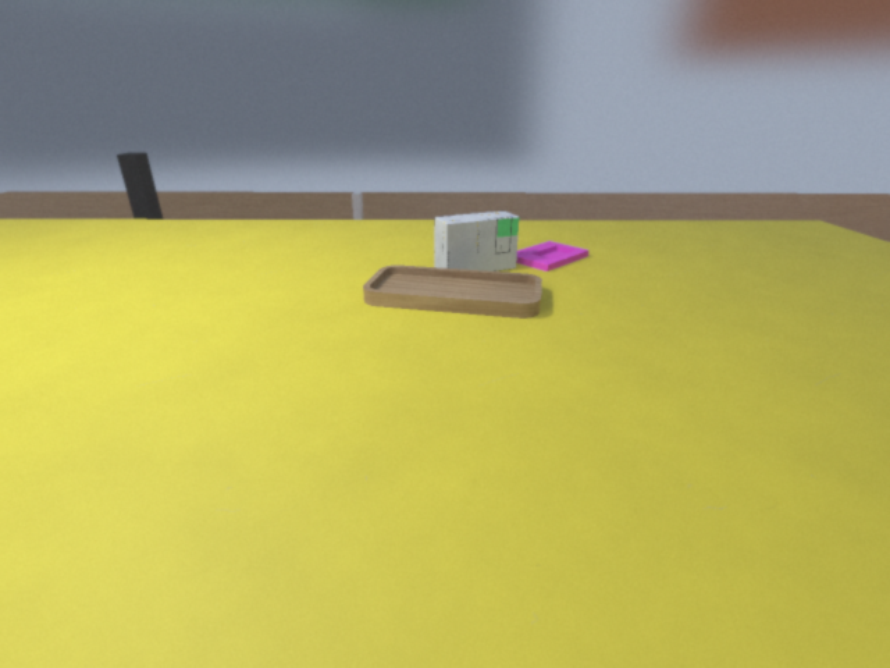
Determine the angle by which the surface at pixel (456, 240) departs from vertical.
0°
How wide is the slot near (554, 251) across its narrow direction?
30 millimetres
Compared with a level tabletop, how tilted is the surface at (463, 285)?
1°
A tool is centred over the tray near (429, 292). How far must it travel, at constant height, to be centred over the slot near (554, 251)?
177 millimetres
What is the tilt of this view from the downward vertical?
64°
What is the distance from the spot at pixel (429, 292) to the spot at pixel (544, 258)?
170 millimetres
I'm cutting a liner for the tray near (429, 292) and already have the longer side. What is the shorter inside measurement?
70 millimetres
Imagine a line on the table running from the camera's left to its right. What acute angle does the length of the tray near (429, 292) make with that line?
11°
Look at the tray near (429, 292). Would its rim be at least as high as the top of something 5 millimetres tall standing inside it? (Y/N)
Y
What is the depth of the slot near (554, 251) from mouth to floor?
7 millimetres
